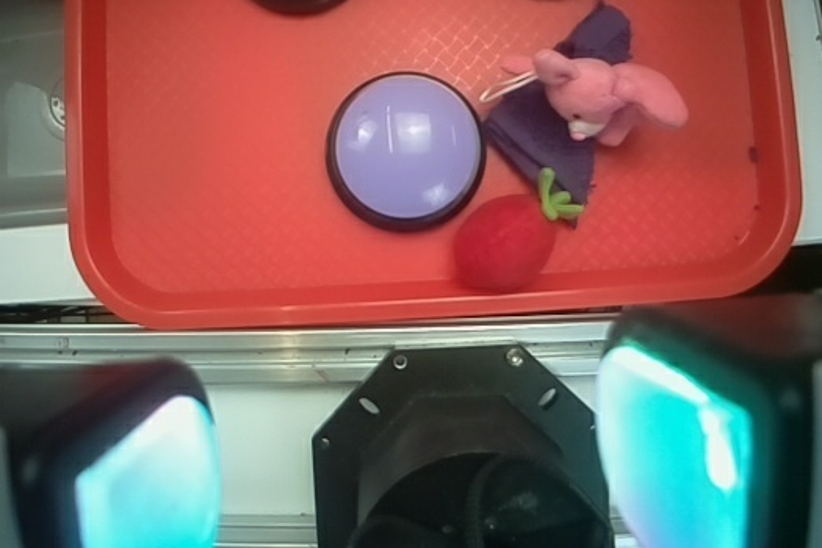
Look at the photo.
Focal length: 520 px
<question>What's the camera's distance to the red tray in cm?</question>
<answer>Depth: 28.3 centimeters.</answer>
<question>What's the camera's distance to the lavender button in cm?</question>
<answer>Depth: 25.6 centimeters.</answer>
<question>What's the camera's distance to the leaves in cm?</question>
<answer>Depth: 25.6 centimeters.</answer>
<question>What's the camera's distance to the pink bunny in cm?</question>
<answer>Depth: 24.6 centimeters.</answer>
<question>What's the camera's distance to the strawberry in cm?</question>
<answer>Depth: 24.8 centimeters.</answer>
<question>How far is the strawberry at (503,243) to the lavender button at (404,147) in cm?</question>
<answer>My estimate is 6.7 centimeters.</answer>
<question>Please work out how wide the lavender button is. Measure in cm.</question>
<answer>It's about 7.9 centimeters across.</answer>
